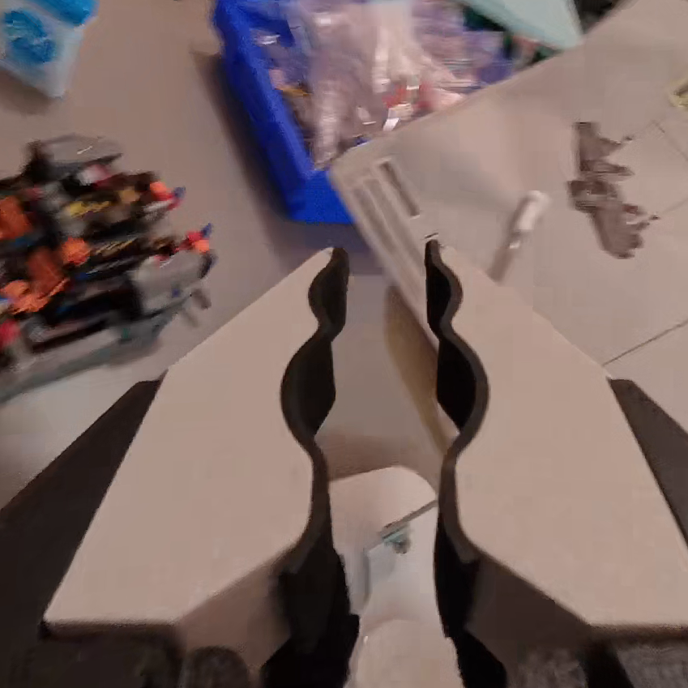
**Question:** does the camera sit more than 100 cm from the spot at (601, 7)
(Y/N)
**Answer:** N.

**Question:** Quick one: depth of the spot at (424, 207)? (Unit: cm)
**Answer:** About 26.4 cm from the camera.

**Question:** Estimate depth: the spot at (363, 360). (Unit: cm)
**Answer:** Approximately 47.2 cm.

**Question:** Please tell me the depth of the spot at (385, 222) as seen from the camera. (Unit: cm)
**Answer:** That's 26.6 cm.

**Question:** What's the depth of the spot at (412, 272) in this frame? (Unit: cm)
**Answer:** 25.3 cm.

